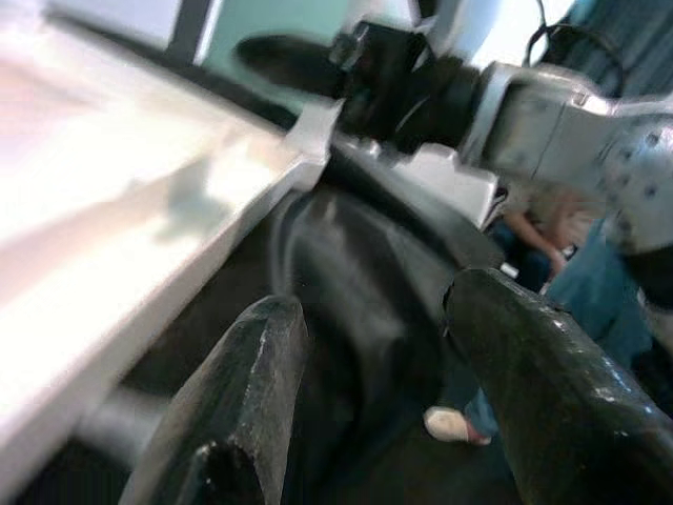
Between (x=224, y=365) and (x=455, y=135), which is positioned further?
(x=455, y=135)

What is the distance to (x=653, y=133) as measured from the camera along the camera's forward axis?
0.202m

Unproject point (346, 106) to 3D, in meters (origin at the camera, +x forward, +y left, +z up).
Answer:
(0.245, -0.003, 0.083)

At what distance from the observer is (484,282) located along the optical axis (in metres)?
0.094

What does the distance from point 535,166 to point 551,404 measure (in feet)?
0.624

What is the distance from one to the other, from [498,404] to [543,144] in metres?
0.183

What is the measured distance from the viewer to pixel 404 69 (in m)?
0.230

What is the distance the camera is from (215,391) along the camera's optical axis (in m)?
0.063

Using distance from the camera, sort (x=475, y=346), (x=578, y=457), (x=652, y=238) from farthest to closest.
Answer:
(x=652, y=238), (x=475, y=346), (x=578, y=457)

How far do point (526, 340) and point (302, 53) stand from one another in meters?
0.212

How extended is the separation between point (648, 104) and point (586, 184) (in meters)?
0.044

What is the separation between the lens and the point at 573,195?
0.229 meters

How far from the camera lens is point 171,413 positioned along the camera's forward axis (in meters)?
0.062

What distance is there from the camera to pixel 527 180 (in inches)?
9.18

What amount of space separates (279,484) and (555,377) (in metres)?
0.047

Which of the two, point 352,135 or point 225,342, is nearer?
point 225,342

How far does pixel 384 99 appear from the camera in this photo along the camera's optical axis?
0.776ft

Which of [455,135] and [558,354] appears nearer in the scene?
[558,354]

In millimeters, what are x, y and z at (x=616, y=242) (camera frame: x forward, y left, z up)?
(236, -153, 5)

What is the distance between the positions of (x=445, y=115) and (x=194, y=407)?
21.2 centimetres

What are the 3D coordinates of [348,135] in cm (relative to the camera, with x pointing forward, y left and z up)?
(25.7, -0.4, 7.0)

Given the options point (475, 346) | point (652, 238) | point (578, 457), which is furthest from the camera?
point (652, 238)

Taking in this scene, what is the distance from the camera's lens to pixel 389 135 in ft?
0.807
